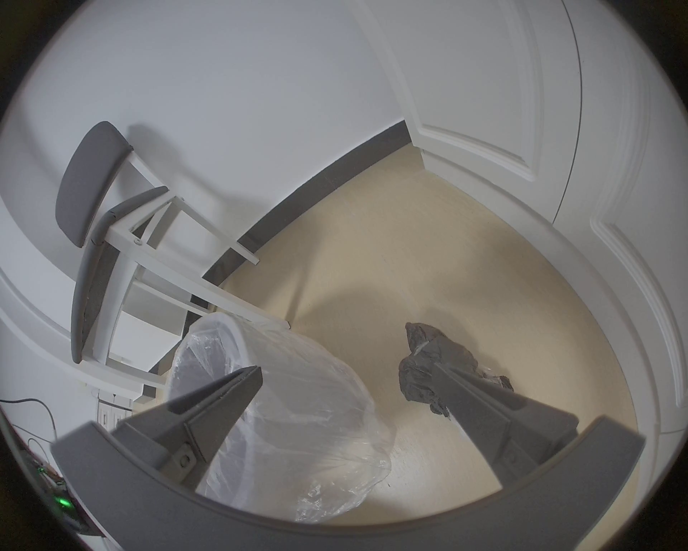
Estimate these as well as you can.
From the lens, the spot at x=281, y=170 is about 0.573 m away.
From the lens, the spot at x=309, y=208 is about 0.706 m away.
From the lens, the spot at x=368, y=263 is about 0.432 m away.
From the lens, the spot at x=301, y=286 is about 0.512 m away.
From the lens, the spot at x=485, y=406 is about 0.048 m away.
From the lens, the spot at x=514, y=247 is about 0.273 m away.
